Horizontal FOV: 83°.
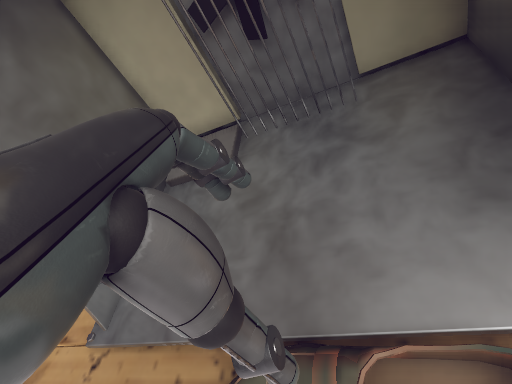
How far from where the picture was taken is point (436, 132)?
39.6 cm

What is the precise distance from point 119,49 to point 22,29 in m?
0.147

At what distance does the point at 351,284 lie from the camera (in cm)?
31.7

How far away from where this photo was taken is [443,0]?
0.440m

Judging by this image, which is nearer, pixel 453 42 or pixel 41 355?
pixel 41 355

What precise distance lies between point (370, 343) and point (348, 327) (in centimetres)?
2.4

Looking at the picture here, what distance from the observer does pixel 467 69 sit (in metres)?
0.446

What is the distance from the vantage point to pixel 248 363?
0.129 m

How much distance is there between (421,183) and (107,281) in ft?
1.209

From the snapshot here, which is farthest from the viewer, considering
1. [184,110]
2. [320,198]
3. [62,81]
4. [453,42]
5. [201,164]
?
[184,110]

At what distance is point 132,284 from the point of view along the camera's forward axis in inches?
3.35

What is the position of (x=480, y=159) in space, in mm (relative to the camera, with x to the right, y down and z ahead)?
(264, -38, 343)

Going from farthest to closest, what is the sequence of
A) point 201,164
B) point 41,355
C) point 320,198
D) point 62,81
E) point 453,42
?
1. point 453,42
2. point 62,81
3. point 320,198
4. point 201,164
5. point 41,355

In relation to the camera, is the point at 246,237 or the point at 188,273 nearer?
the point at 188,273

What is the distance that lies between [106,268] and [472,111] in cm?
47.4

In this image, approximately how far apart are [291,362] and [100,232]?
0.407ft

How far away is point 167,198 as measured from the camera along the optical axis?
93 mm

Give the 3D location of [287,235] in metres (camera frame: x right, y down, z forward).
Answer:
(0.043, 0.059, 0.399)

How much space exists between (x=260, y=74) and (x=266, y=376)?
1.768 ft

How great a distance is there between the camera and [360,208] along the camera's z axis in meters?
0.374

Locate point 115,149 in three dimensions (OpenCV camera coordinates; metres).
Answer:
(-0.043, -0.013, 0.090)

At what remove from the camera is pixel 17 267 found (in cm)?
5.4

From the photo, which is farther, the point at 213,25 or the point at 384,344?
the point at 213,25
